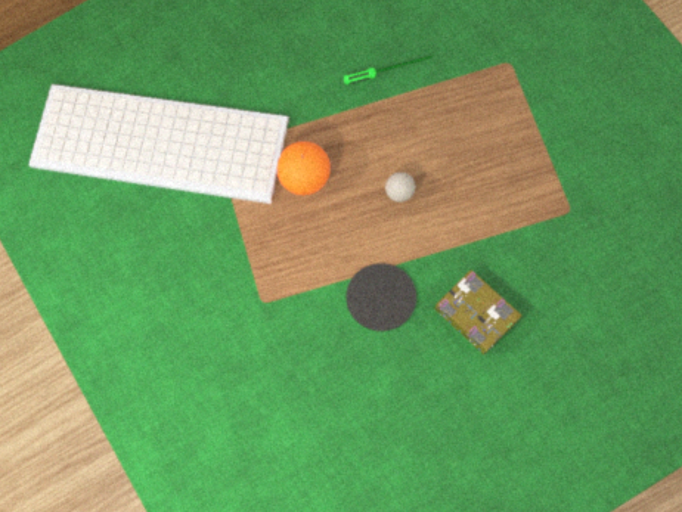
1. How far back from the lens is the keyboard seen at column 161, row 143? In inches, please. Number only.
46.1
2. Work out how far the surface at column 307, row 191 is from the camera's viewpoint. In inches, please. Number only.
44.2
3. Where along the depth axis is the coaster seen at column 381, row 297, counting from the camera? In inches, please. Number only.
43.7
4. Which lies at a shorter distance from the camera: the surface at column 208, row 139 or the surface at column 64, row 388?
surface at column 208, row 139
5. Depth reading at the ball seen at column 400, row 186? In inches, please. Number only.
44.2
